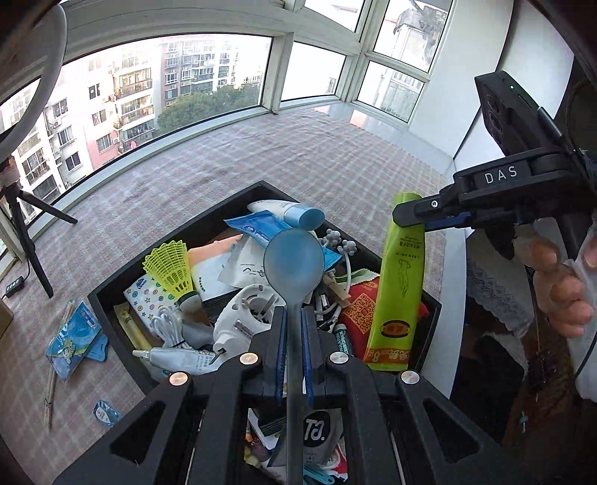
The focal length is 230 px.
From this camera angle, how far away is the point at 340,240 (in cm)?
29.5

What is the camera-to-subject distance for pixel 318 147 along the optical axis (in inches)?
23.89

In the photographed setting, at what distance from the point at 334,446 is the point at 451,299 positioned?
13.49 inches

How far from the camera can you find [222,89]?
0.54 meters

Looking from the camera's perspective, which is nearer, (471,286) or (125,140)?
(125,140)

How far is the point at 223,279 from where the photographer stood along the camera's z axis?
0.756 ft

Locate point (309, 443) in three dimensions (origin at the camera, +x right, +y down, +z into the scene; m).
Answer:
(0.012, 0.161, 0.144)

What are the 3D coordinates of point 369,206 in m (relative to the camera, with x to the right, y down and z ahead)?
(0.160, -0.100, 0.468)

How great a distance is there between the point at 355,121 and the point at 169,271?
997 mm

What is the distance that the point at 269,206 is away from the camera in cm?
31.2

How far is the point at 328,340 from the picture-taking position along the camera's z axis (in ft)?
0.30

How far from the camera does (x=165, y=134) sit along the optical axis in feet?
1.58

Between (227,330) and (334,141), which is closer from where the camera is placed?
(227,330)

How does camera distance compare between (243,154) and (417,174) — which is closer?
(243,154)

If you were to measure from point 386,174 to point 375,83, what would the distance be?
3.082ft

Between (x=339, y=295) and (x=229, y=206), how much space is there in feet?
0.68

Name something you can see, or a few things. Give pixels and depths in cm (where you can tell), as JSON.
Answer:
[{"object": "small blue sachet", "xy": [104, 412]}, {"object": "blue card packet", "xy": [73, 341]}, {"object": "black tray", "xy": [194, 227], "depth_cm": 29.2}, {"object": "tube", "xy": [397, 294], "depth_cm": 17.3}, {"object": "yellow shuttlecock", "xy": [172, 267], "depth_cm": 24.0}, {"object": "metal spoon", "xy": [293, 263]}]

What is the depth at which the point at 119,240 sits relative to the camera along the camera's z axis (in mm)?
295
